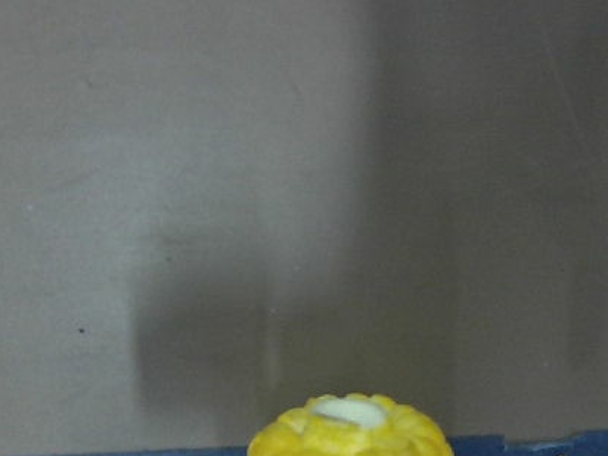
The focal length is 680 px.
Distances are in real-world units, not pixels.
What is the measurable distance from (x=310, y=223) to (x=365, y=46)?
4.5cm

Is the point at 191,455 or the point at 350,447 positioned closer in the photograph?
the point at 350,447

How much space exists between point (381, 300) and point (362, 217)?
2.3 centimetres

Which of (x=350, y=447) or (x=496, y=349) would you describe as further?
(x=496, y=349)

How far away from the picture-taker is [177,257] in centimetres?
17.5

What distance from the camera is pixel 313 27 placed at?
16.6 centimetres

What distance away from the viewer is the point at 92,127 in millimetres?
169

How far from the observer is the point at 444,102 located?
17.0 cm

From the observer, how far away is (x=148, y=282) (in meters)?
0.176

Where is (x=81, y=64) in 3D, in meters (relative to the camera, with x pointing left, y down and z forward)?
(0.052, -0.039, 0.167)

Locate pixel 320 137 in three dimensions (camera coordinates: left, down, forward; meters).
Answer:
(-0.004, -0.022, 0.171)

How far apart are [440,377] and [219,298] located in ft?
0.207

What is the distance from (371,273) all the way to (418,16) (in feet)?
0.211

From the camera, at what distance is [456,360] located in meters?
0.181

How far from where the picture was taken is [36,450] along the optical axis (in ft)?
0.598

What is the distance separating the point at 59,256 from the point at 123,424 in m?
0.048

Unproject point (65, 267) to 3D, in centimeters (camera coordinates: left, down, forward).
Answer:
(6.0, 1.0, 17.5)

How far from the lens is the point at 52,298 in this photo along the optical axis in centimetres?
17.6

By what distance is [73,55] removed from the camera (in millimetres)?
166

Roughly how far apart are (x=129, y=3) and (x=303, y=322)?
0.290 feet

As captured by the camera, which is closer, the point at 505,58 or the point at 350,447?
the point at 350,447
